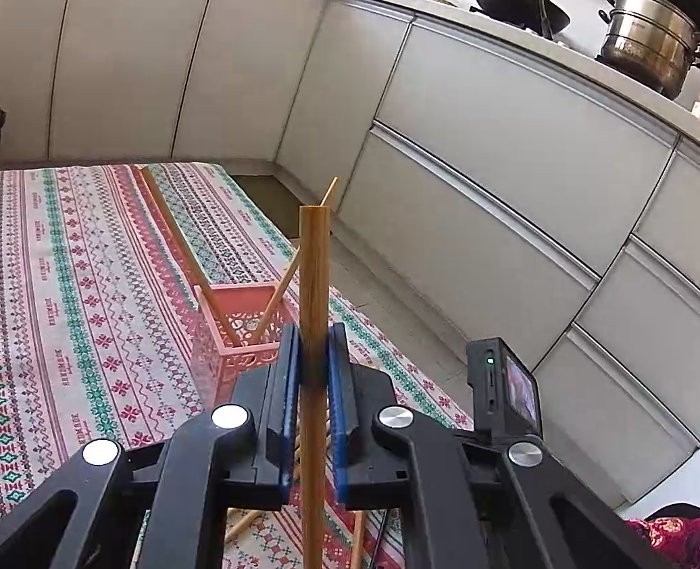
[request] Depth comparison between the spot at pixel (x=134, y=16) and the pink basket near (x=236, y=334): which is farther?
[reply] The spot at pixel (x=134, y=16).
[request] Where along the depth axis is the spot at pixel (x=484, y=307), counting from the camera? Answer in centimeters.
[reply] Maybe 96.1 cm.
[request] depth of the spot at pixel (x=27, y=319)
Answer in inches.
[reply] The depth is 12.7 in.
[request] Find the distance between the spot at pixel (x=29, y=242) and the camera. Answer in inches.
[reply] Its depth is about 15.5 in.
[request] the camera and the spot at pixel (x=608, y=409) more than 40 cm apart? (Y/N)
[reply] Y
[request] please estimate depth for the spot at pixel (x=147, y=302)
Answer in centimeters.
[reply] It's roughly 42.1 cm from the lens.
